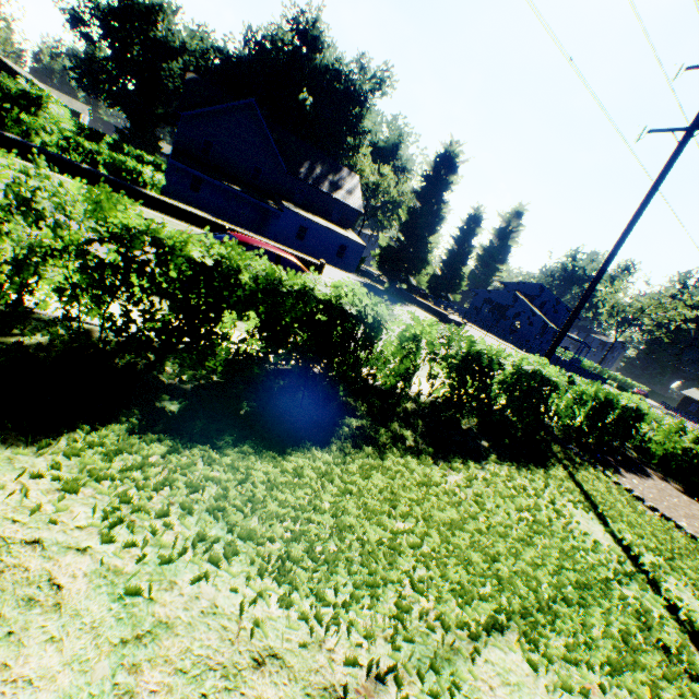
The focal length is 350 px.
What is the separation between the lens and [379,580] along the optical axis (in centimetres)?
295

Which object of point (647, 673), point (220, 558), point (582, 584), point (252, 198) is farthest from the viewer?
point (252, 198)

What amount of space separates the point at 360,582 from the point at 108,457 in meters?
2.33

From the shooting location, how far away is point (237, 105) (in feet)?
109

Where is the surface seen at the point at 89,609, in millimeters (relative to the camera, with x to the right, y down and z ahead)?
(-1481, 1481, 1987)

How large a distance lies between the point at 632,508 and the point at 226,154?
3968 centimetres

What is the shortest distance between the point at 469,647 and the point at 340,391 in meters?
4.12

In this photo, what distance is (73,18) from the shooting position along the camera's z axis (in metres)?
57.7

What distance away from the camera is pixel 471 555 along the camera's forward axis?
3.74 metres

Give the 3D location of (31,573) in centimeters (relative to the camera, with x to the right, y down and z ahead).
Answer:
(-185, 130, 203)

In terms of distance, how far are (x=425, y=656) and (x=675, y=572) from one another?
5.38 meters

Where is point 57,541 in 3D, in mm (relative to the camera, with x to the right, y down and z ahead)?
(-1869, 1226, 2236)

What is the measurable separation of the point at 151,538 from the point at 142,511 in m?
0.24

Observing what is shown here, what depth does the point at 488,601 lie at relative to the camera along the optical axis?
3.25 metres

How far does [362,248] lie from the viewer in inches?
1561

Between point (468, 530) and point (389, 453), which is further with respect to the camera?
point (389, 453)

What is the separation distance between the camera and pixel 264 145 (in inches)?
1401

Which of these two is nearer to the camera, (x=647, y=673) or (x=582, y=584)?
(x=647, y=673)

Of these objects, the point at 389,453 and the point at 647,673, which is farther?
the point at 389,453

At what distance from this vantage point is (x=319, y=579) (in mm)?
2736

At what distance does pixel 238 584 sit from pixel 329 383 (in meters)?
3.39

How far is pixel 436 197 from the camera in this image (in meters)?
35.0

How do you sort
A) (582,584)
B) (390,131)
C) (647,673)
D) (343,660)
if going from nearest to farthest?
(343,660), (647,673), (582,584), (390,131)
